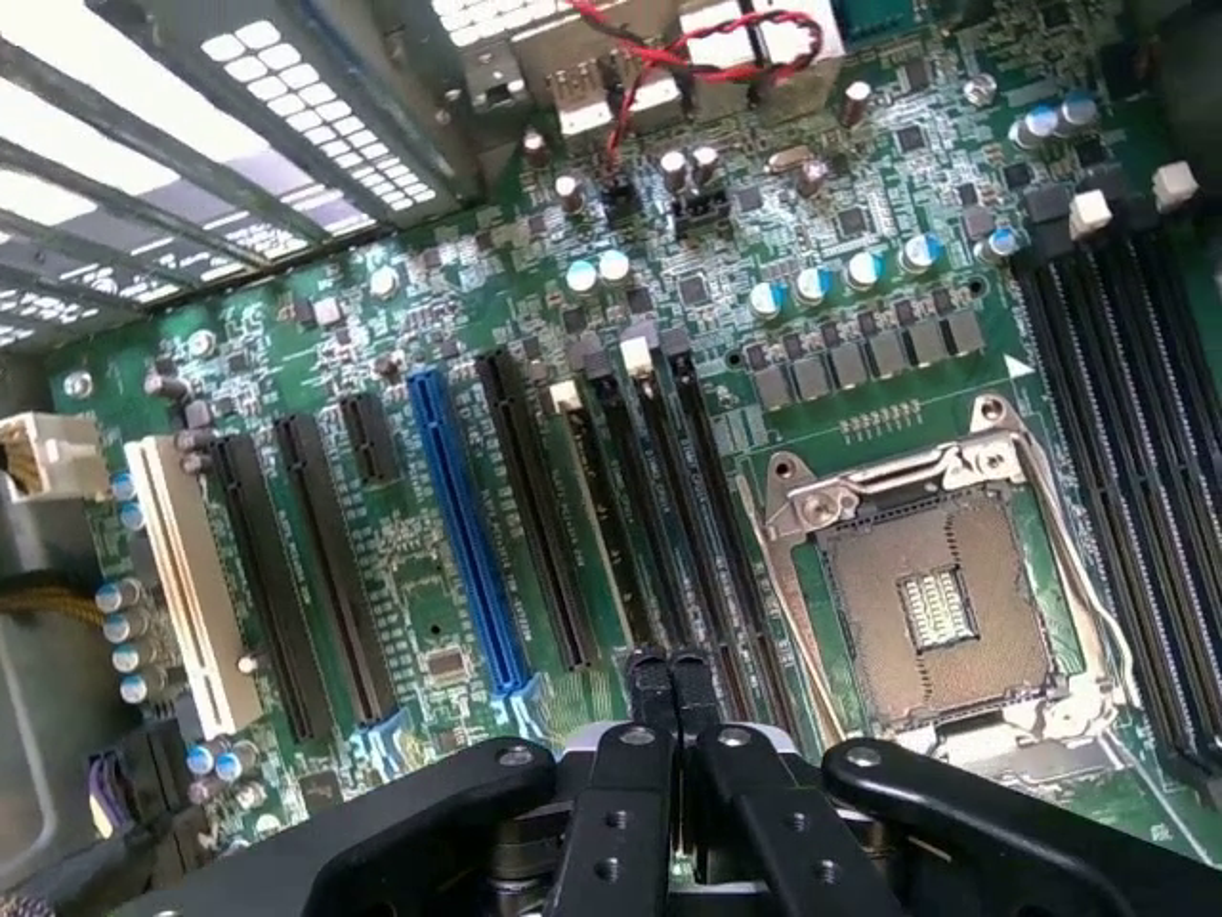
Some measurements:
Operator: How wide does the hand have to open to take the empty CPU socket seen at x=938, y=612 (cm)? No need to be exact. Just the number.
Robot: 5
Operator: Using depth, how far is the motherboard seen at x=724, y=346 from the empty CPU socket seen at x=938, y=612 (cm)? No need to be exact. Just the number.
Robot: 9
